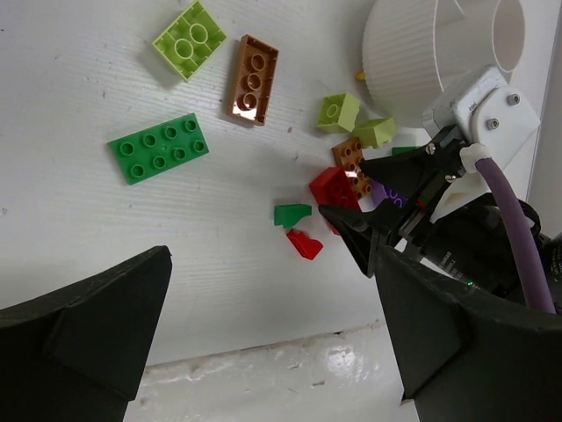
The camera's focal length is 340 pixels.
In which direction and by how much should the end effector translate sideways to align with the orange-brown studded plate at pixel (252, 83)? Reply in plain English.
My estimate is 0.019 m left.
left or right for the red lego at pixel (309, 248)
Reply in plain English.
Right, judging by the image.
